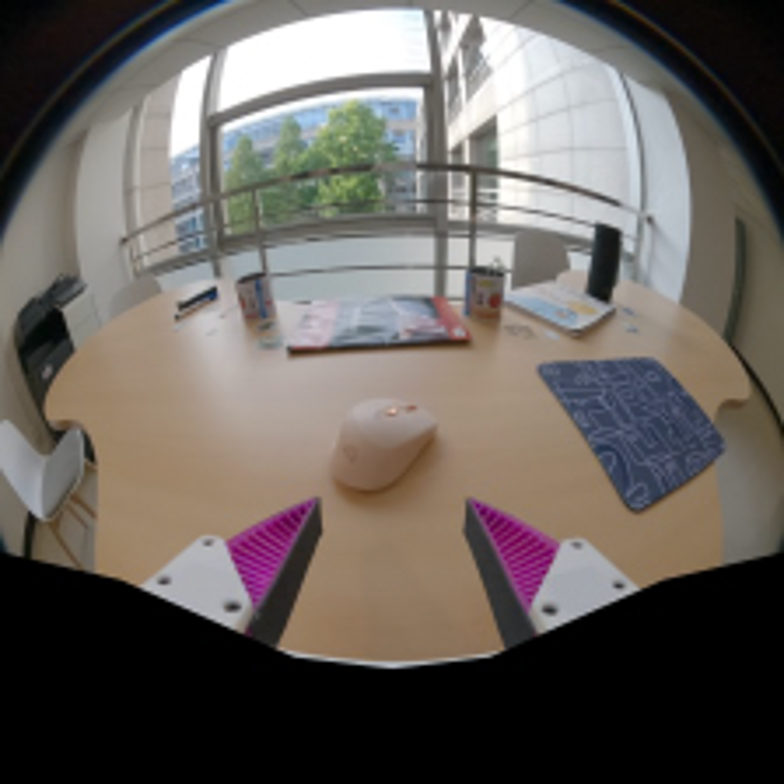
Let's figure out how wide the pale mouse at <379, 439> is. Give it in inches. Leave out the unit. 3.5
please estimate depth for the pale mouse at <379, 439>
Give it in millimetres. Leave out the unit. 256
